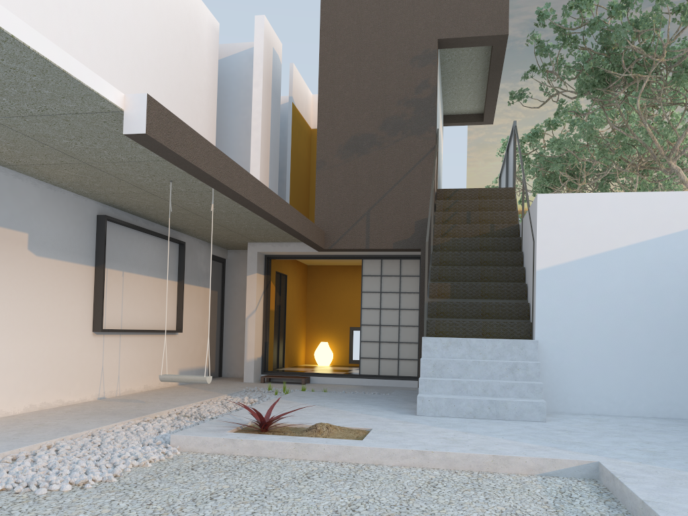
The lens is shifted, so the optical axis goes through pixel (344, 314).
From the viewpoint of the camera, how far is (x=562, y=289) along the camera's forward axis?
6.06 metres

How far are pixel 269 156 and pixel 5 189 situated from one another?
509 centimetres

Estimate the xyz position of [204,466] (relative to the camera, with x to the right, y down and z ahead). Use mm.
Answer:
(-885, 968, 3764)

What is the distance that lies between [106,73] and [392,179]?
156 inches

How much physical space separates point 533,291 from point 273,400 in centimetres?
300

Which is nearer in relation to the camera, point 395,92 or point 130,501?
point 130,501

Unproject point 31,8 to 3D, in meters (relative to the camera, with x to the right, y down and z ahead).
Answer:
(-2.88, -2.81, 5.46)

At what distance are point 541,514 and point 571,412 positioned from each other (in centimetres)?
335

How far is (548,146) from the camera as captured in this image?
9.90 m

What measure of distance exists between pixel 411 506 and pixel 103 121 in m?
3.13

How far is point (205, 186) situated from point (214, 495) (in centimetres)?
343

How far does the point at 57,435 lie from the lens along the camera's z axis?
14.4 ft

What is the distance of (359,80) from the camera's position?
8.73 meters

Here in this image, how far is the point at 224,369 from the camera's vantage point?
10159 mm

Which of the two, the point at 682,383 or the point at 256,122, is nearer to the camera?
the point at 682,383

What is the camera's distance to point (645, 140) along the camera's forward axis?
890cm

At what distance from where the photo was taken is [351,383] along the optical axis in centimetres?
928

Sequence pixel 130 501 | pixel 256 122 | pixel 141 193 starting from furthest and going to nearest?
1. pixel 256 122
2. pixel 141 193
3. pixel 130 501

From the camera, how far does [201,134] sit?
908cm

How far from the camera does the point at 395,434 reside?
4.49m

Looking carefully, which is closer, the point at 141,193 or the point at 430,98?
the point at 141,193

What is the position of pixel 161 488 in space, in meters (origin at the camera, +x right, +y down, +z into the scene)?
(-1.00, 0.95, 3.24)

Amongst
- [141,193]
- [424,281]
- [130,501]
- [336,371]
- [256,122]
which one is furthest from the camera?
[336,371]
